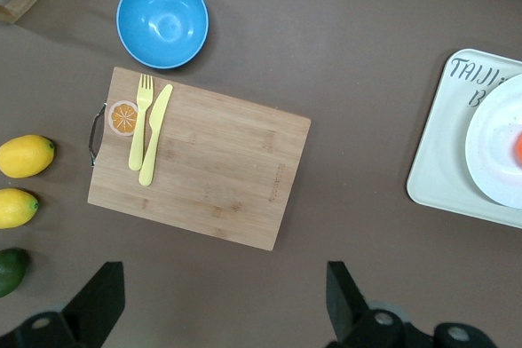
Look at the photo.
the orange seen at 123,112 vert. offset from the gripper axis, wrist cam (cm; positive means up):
7.0
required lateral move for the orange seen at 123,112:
left
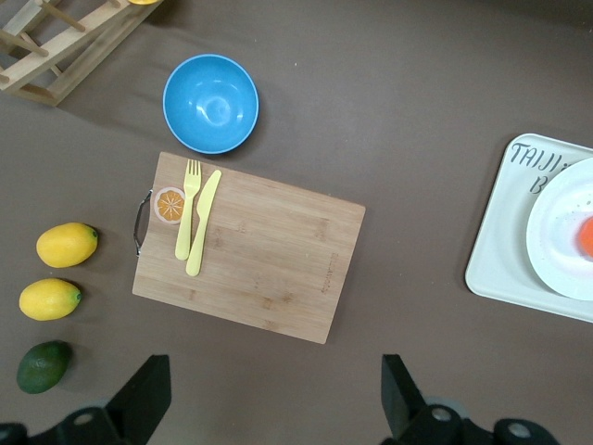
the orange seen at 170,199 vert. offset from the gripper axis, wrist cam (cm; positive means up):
6.9
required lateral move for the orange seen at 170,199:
left
